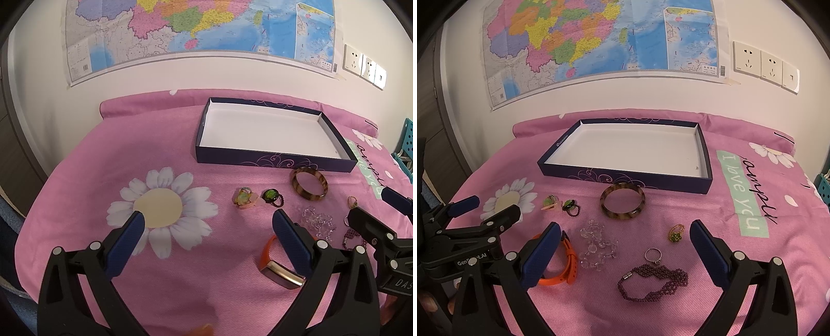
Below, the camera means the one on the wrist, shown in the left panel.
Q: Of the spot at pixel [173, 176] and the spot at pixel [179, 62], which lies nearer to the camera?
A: The spot at pixel [173, 176], I think.
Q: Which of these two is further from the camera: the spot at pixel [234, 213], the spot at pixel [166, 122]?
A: My answer is the spot at pixel [166, 122].
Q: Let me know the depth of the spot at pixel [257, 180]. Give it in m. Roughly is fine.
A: It's roughly 0.21 m from the lens.
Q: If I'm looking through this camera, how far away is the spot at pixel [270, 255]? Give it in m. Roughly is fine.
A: Somewhere near 0.14 m.
